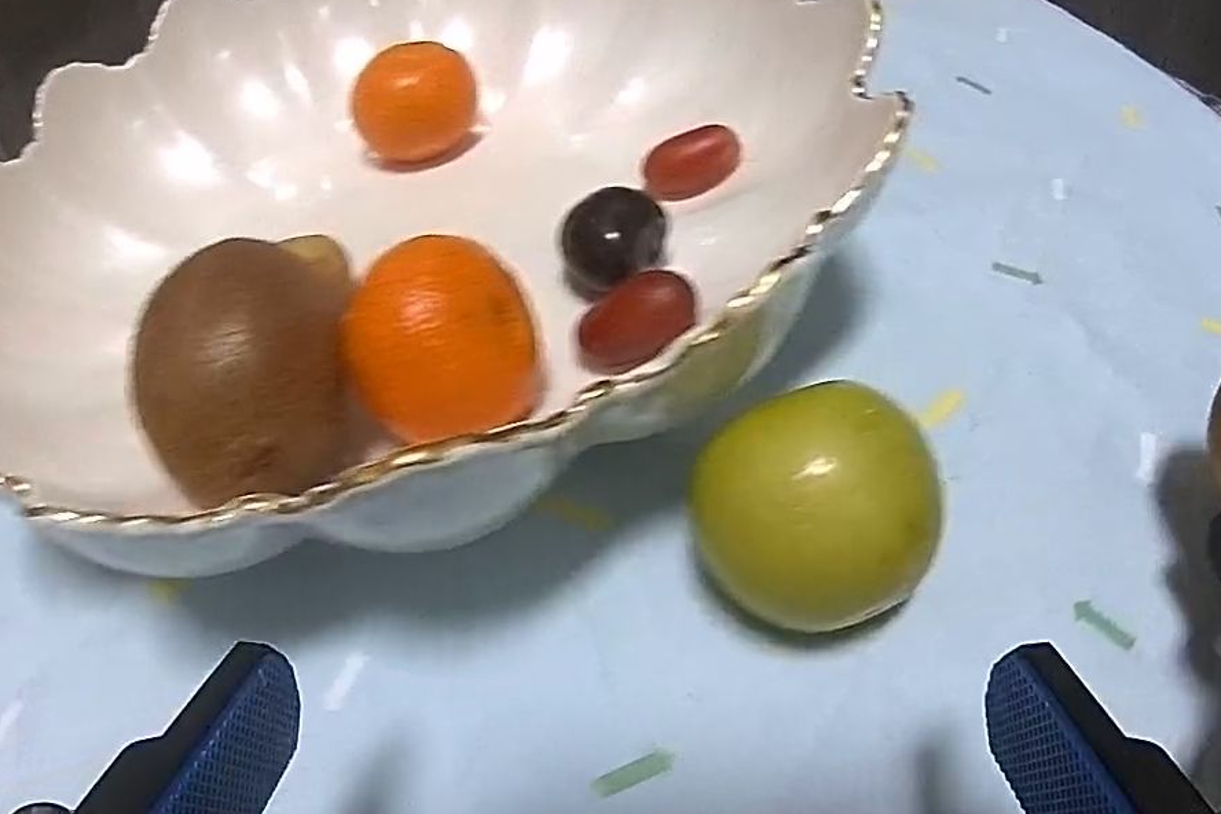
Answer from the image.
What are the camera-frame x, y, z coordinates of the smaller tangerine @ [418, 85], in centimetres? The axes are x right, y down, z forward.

(-7.2, -10.5, 25.3)

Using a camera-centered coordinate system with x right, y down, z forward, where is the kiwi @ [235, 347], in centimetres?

(-7.9, -1.2, 15.1)

